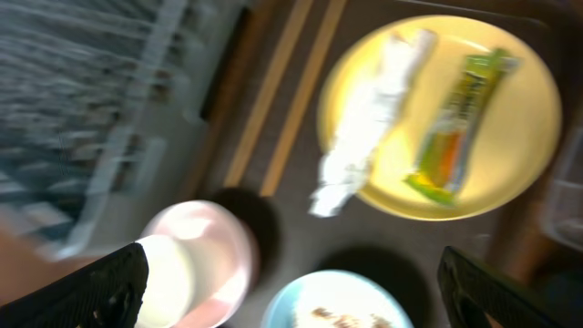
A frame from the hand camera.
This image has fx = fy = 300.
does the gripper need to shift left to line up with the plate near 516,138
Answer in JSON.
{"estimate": false}
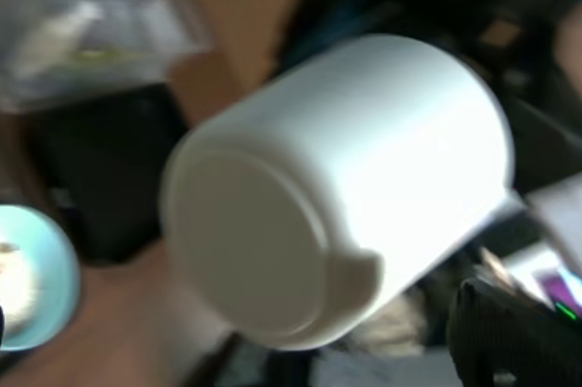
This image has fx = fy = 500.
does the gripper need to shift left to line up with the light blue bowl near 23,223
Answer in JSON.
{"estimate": true}
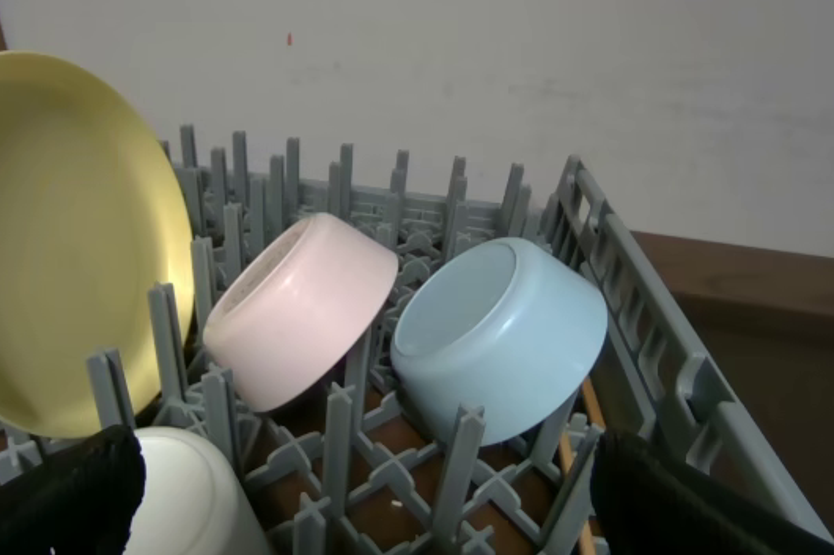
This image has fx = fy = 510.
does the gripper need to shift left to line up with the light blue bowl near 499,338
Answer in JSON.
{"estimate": false}
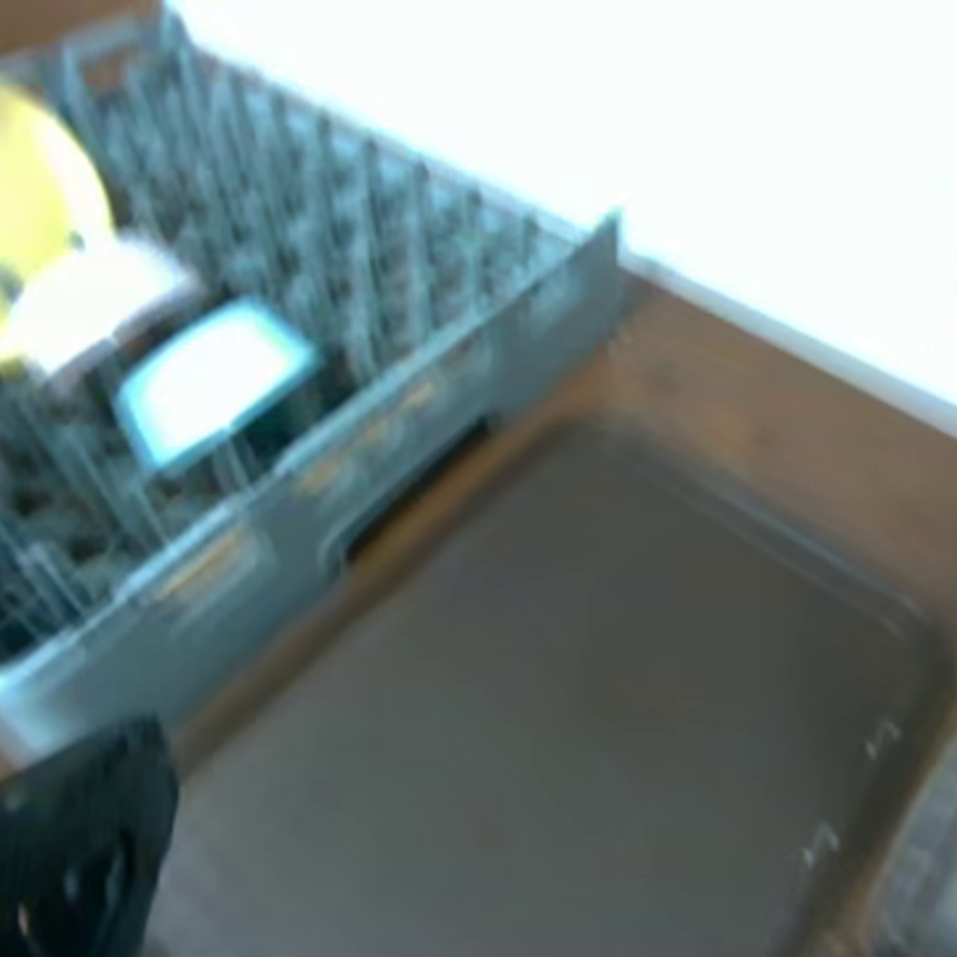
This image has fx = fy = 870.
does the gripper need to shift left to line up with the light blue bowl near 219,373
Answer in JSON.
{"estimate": true}
